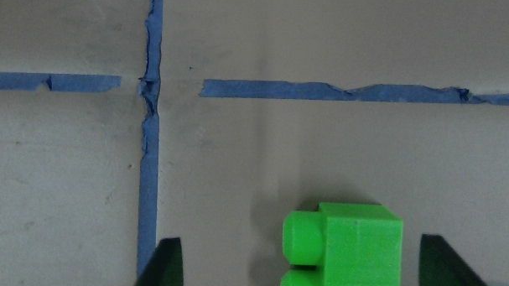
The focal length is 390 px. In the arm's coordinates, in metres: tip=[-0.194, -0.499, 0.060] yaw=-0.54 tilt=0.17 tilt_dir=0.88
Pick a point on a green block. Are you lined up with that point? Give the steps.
Green block: pixel (341, 247)
Where the gripper would land: (291, 222)
Error right in the image ≈ 0.024 m
Error up in the image ≈ -0.010 m
Image right, in the arm's axes = (cos(yaw), sin(yaw)) = (cos(-0.54), sin(-0.54)) = (0.858, -0.514)
Image up, in the arm's axes = (-sin(yaw), cos(yaw)) = (0.514, 0.858)
Move = error right * image right + error up * image up = 0.024 * (0.858, -0.514) + (-0.010) * (0.514, 0.858) = (0.015, -0.021) m
Target = tip + move = (-0.194, -0.499) + (0.015, -0.021) = (-0.179, -0.520) m
Length of the move = sqrt(0.015^2 + (-0.021)^2) = 0.026 m
Lined up (within 0.02 m)? 0.026 >= 0.02, so no
